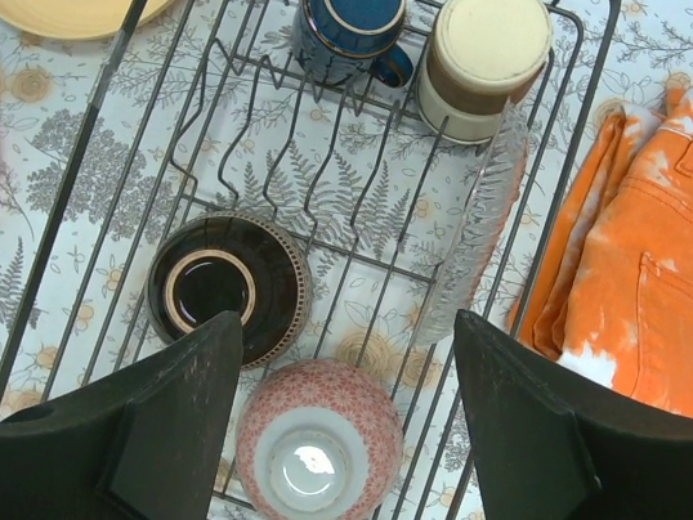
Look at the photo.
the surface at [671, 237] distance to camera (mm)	333
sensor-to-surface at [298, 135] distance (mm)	387
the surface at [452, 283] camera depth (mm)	264
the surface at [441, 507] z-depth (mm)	373
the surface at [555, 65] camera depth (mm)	385
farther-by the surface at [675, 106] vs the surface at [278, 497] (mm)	63
